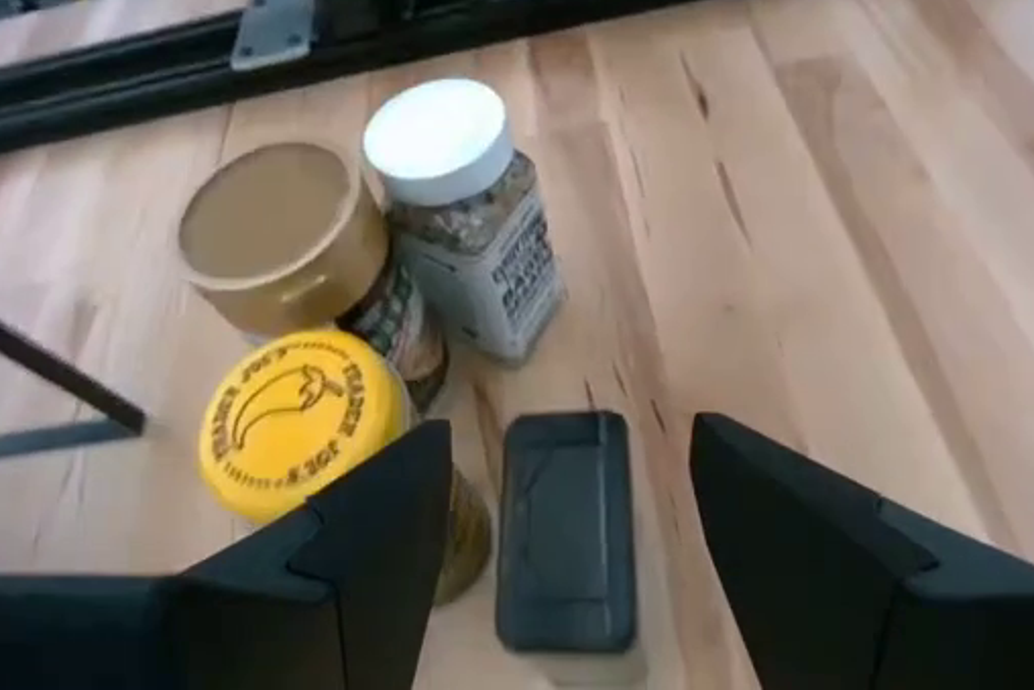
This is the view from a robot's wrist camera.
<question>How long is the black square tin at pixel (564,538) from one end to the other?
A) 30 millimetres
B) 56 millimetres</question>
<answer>B</answer>
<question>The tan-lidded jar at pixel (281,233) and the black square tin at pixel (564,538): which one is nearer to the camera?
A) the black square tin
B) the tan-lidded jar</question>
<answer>A</answer>
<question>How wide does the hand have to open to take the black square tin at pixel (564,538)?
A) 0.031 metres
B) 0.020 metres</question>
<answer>A</answer>
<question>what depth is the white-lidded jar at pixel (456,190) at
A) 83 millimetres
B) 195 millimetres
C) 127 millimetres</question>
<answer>B</answer>
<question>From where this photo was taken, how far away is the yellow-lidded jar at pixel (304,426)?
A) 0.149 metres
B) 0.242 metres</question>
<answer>A</answer>
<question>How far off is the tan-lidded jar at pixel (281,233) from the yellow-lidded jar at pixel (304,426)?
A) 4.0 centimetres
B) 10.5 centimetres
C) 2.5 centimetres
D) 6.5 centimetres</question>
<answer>D</answer>
